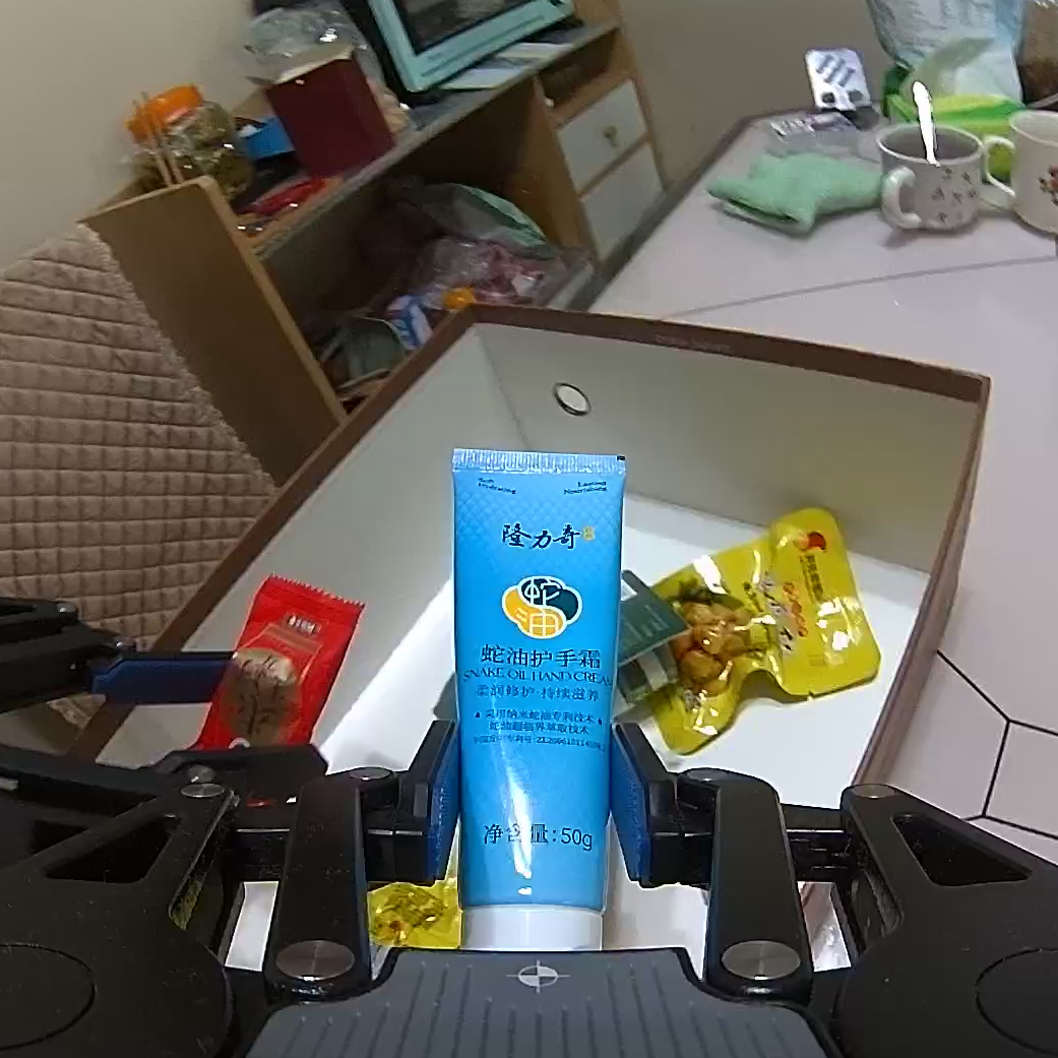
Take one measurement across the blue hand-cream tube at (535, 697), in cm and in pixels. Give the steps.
Real size ≈ 7.3 cm
Opposite edges: (532, 909), (539, 452)
Size in pixels = √((539 − 532)² + (909 − 452)²) = 457 px
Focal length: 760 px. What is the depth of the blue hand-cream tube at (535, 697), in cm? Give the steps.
Distance from the camera = focal length × real size / size in pixels = 760 × 7.3 / 457 = 12.1 cm
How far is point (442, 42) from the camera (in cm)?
94.3
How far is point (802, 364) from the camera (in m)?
0.275
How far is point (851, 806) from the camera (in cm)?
8.2
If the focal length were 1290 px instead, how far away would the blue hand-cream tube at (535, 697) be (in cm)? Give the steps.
Distance from the camera = focal length × real size / size in pixels = 1290 × 7.3 / 457 = 20.6 cm
